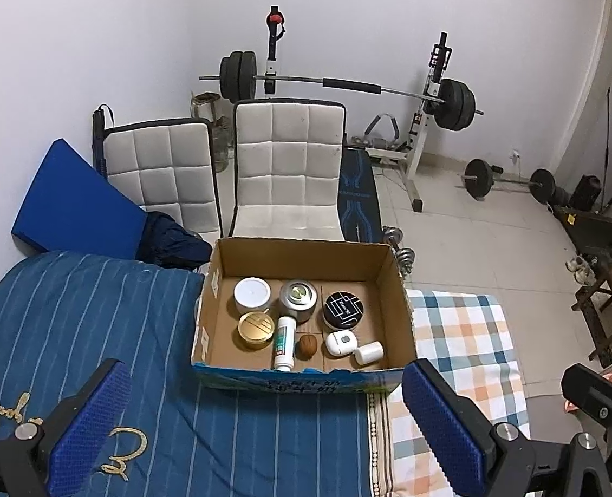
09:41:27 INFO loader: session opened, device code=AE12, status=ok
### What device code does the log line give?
The device code in the log line is AE12.

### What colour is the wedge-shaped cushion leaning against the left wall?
Blue

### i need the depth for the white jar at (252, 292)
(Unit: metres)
0.594 m

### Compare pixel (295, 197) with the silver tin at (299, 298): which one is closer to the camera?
the silver tin at (299, 298)

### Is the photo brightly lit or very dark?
Brightly lit

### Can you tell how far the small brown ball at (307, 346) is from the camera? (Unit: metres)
0.556 m

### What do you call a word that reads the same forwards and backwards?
A palindrome

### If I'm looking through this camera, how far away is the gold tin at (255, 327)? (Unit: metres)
0.560 m

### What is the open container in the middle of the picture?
It is an open cardboard box.

